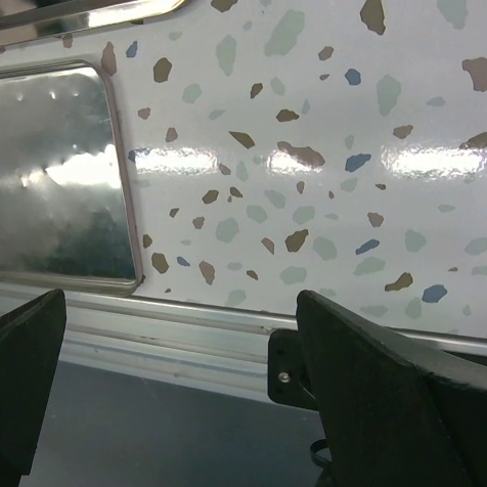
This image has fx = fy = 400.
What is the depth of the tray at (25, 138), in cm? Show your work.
Actual size ≈ 19.1 cm
Edges: (12, 69), (44, 286)
Size in pixels = sqrt((44 - 12)^2 + (286 - 69)^2) = 219 px
Distance from the camera = focal length * actual size / size in pixels = 400 * 19.1 / 219 = 34.9 cm
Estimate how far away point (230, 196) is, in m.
0.28
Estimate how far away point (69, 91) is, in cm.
29.3
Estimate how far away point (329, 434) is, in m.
0.12
